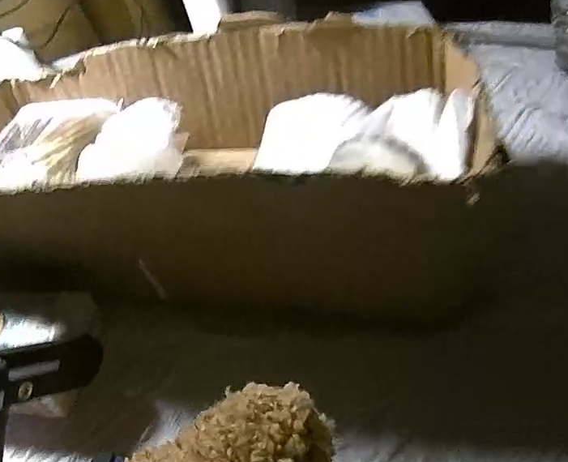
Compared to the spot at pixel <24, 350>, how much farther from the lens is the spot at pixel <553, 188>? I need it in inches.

3.4 in

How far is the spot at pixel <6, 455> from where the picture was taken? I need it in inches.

5.9 in

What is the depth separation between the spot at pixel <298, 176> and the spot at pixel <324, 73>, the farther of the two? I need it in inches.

4.3 in

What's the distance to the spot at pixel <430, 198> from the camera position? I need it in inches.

4.9 in

